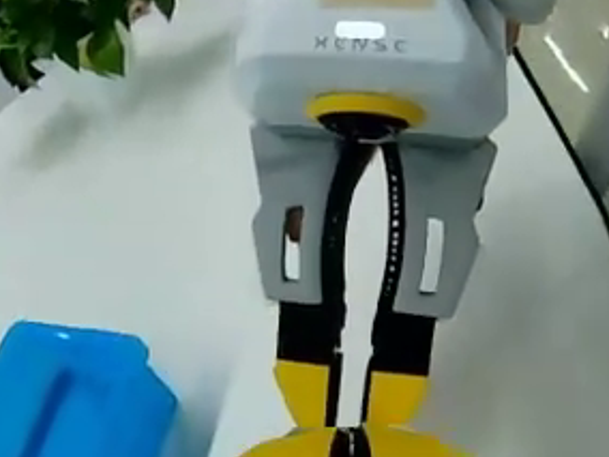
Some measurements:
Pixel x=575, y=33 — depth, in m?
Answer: Roughly 2.481 meters.
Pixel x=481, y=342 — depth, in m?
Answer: Roughly 0.225 meters.
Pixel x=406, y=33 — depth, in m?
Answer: Roughly 0.085 meters.
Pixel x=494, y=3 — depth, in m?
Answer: Roughly 0.097 meters.
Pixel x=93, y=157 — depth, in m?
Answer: Roughly 0.544 meters.
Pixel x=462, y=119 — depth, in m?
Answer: Roughly 0.110 meters.
